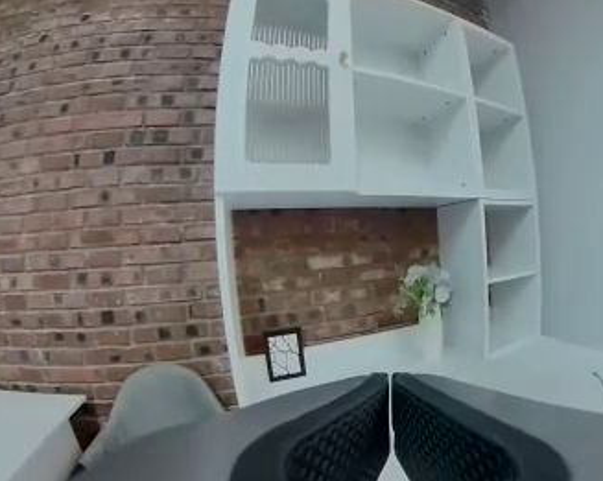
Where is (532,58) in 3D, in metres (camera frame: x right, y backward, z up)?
(1.042, -0.894, 0.915)

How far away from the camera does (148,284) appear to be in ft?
2.638

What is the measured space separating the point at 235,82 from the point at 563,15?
1457mm

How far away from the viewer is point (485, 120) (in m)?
0.812

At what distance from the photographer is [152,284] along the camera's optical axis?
0.806 meters

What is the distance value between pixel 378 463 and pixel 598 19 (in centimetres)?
159.8

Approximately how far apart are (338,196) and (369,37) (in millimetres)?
656

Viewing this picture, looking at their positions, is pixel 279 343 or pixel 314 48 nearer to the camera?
pixel 314 48

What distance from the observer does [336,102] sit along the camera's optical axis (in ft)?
1.930

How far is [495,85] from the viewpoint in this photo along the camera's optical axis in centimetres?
83.4

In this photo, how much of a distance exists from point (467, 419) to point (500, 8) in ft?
6.330

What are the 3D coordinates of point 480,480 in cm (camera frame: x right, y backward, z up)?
(4.3, -5.0, -6.6)

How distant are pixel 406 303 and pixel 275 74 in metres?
0.658

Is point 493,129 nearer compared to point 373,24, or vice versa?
point 373,24

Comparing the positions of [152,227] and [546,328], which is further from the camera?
[546,328]

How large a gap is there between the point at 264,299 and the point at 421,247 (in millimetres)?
584

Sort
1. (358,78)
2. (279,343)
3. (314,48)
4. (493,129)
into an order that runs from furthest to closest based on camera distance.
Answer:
1. (493,129)
2. (279,343)
3. (358,78)
4. (314,48)

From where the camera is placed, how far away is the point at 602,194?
0.669 meters

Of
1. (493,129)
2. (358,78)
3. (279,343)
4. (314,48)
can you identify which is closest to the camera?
(314,48)

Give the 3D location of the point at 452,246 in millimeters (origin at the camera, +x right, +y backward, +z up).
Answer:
(489, -819, -18)

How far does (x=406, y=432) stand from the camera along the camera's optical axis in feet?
0.289

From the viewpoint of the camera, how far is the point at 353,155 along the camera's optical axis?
590 millimetres

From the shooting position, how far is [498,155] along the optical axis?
2.824 feet
